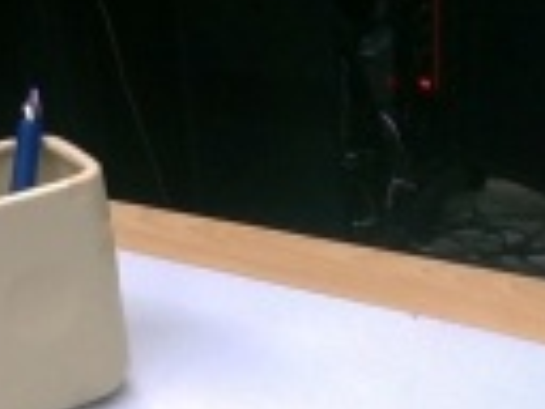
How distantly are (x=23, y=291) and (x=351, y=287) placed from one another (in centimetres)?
23.0

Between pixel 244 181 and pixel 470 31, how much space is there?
0.821 meters

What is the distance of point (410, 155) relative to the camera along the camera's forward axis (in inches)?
86.78

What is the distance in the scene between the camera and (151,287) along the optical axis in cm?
52.4

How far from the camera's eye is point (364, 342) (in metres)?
0.455

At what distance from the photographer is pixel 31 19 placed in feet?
5.054

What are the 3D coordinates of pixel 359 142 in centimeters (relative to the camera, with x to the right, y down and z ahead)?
(16.3, -12.2, 199.5)

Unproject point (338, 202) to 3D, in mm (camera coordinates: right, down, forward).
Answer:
(114, -1, 1844)

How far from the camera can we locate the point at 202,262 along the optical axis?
0.590m

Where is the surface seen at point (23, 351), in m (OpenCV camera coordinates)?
(-0.102, 0.061, 0.372)

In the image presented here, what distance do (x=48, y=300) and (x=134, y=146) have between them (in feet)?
4.387

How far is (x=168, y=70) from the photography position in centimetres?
162.1

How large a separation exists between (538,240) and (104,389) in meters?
1.913

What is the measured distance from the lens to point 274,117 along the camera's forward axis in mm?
1732

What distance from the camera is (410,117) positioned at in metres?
2.253

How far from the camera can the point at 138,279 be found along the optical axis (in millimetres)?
537
